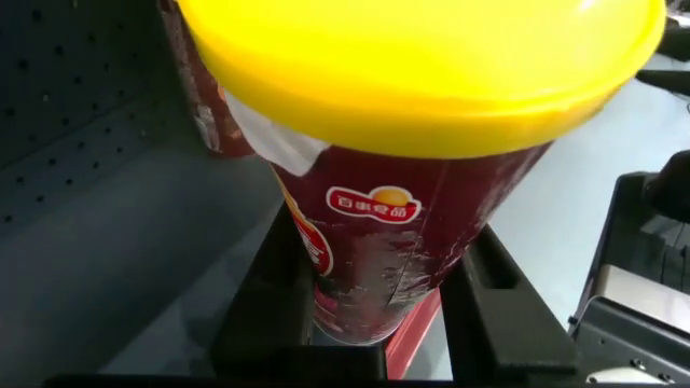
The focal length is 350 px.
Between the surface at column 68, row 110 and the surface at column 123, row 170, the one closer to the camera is the surface at column 68, row 110.
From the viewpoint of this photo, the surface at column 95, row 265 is 25 cm away.
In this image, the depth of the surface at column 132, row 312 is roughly 24 cm.
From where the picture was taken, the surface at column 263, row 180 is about 33 cm away.
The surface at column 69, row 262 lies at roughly 25 cm from the camera.
